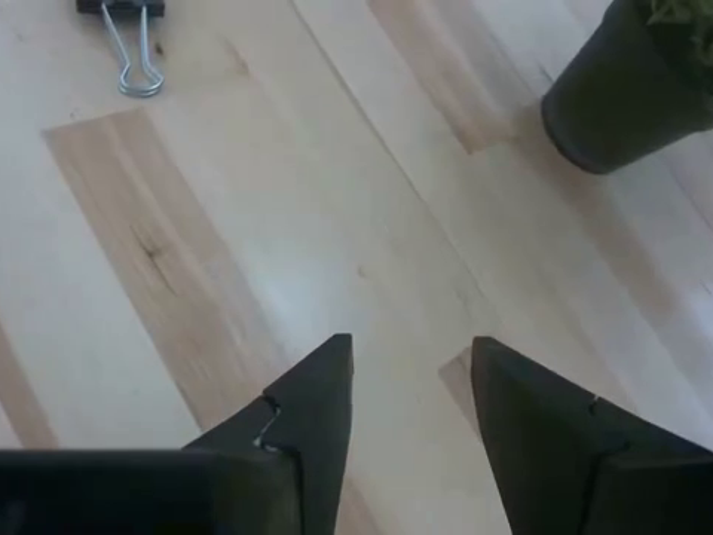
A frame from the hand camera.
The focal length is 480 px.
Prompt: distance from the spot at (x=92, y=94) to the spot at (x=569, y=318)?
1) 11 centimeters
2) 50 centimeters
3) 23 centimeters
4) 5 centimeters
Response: 3)

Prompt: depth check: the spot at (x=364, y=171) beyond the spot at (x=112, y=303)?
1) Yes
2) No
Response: 1)

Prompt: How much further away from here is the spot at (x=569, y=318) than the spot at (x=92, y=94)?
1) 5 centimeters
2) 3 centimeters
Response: 1)

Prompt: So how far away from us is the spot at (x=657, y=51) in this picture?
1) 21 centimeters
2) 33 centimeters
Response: 1)

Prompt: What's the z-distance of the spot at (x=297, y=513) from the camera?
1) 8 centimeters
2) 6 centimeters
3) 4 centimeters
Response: 2)

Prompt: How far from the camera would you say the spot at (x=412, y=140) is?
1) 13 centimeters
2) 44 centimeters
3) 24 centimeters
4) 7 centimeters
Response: 3)

